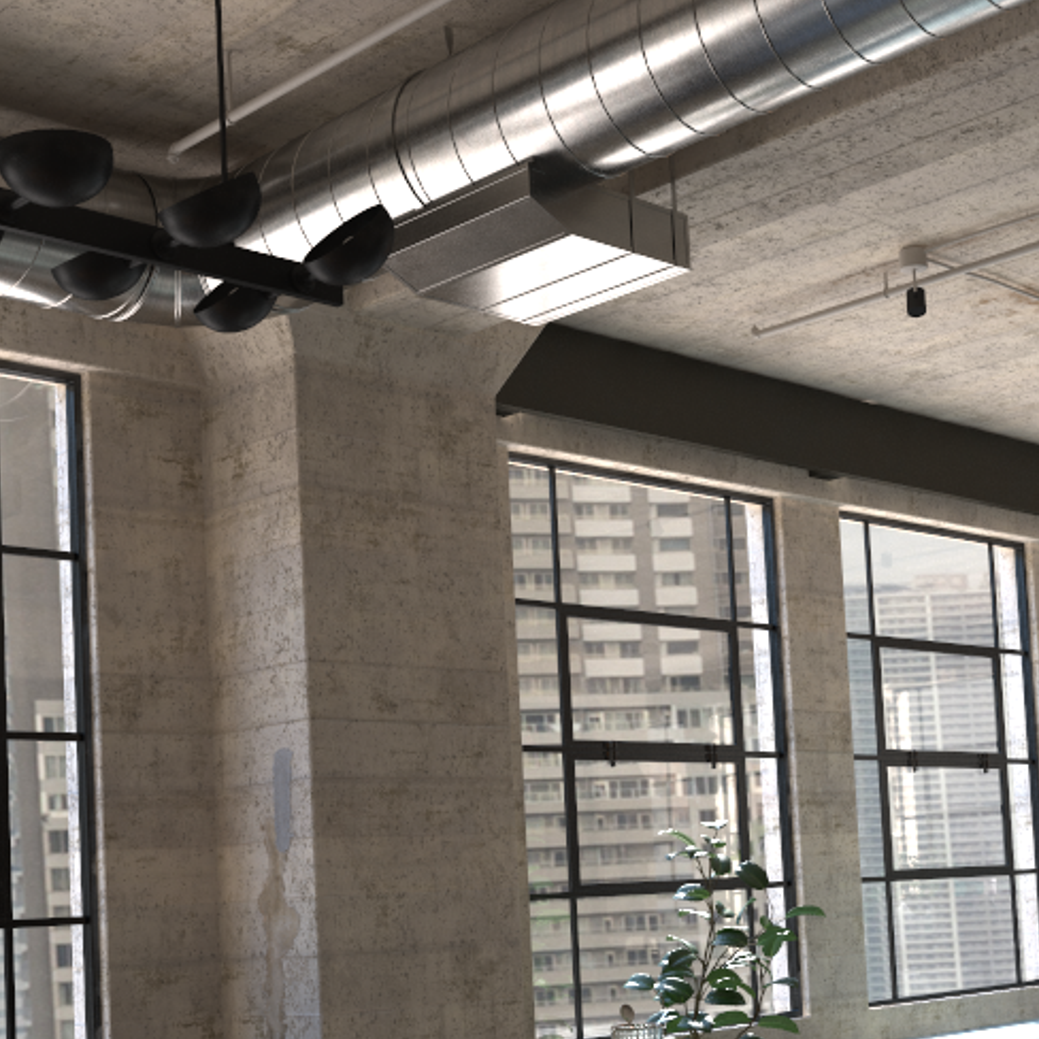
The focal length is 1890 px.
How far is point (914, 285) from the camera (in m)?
7.198
